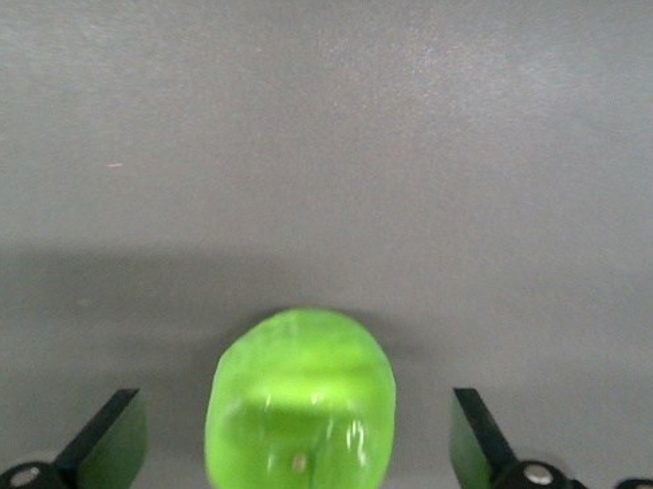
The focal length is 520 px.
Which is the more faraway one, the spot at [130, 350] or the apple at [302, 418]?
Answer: The spot at [130, 350]
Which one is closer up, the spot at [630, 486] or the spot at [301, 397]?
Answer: The spot at [630, 486]
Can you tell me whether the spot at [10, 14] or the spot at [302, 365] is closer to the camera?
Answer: The spot at [302, 365]
